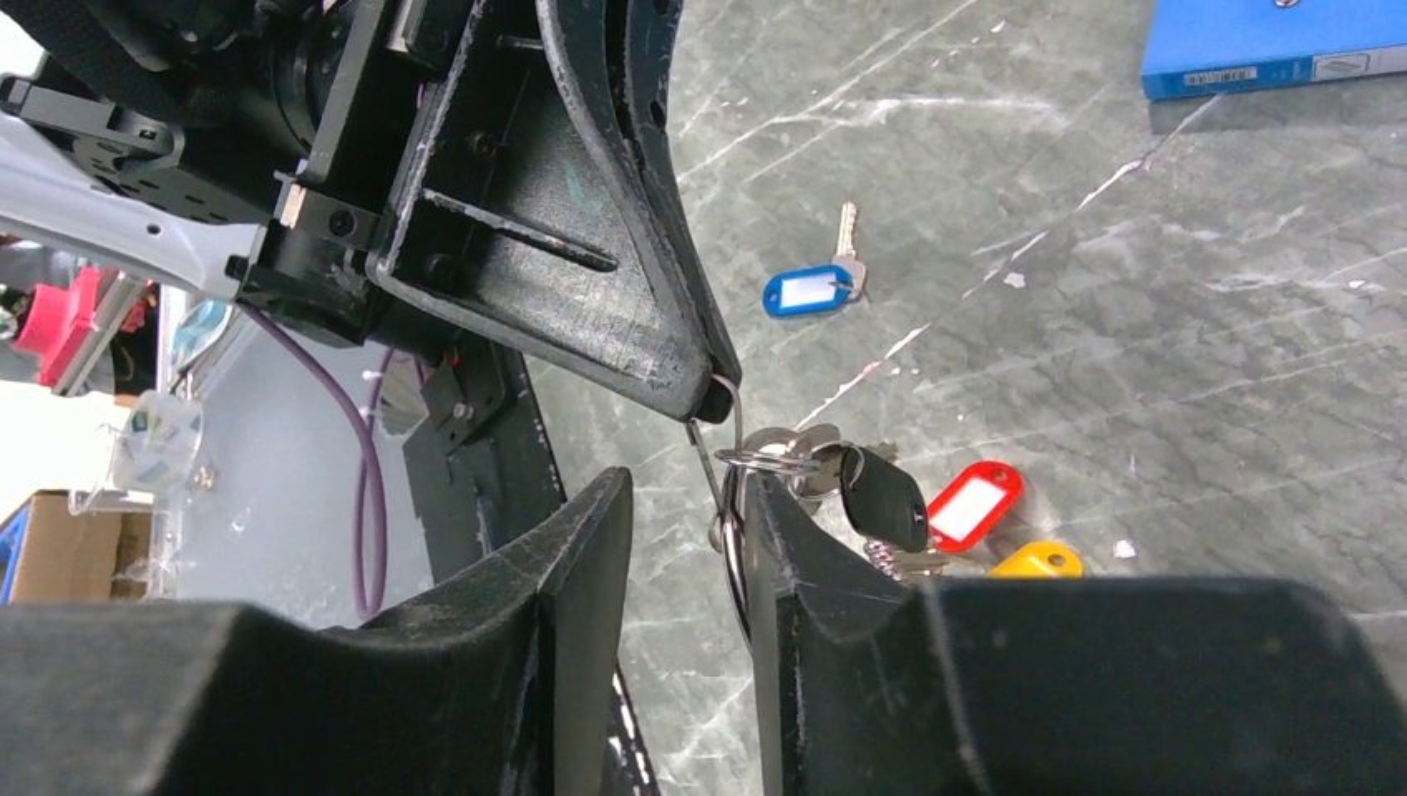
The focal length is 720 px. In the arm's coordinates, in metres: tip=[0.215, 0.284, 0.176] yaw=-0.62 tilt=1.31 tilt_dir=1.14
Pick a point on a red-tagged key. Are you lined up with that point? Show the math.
Red-tagged key: at (979, 496)
Spot straight below the gripper: (959, 574)
Gap right in the picture: about 0.016 m
Gap up in the picture: about 0.025 m
Picture right, in the arm's axes = (cos(yaw), sin(yaw)) = (cos(-0.62), sin(-0.62)) = (0.814, -0.581)
Picture up, in the arm's axes = (-sin(yaw), cos(yaw)) = (0.581, 0.814)
Move = gap right * picture right + gap up * picture up = 0.016 * (0.814, -0.581) + 0.025 * (0.581, 0.814) = (0.028, 0.011) m
Target = tip + move = (0.215, 0.284) + (0.028, 0.011) = (0.243, 0.295) m
Length of the move = sqrt(0.028^2 + 0.011^2) = 0.030 m
Lined up (within 0.02 m)? 0.030 >= 0.02, so no
